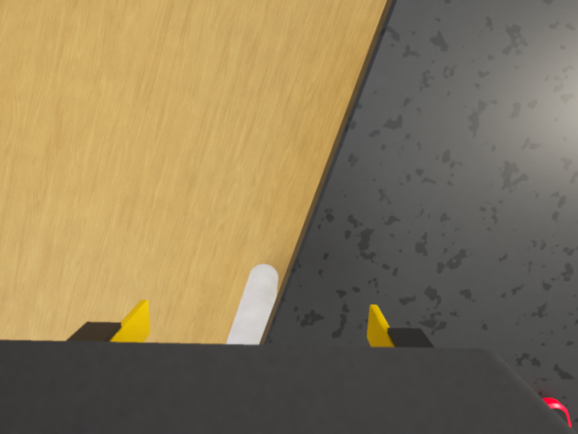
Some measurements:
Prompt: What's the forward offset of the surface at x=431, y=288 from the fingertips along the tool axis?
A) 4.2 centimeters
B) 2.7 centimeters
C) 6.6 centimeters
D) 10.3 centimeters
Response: A) 4.2 centimeters

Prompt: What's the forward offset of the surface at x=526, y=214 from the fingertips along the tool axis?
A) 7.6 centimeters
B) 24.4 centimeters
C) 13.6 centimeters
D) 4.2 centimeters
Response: D) 4.2 centimeters

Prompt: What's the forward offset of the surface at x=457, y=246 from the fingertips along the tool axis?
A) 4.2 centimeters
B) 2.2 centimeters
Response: A) 4.2 centimeters

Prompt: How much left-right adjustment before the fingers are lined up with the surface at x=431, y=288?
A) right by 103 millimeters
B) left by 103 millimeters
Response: A) right by 103 millimeters

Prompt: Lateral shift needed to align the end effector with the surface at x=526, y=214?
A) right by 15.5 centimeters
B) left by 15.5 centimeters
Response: A) right by 15.5 centimeters

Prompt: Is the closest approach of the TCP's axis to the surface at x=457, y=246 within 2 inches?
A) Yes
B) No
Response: B) No

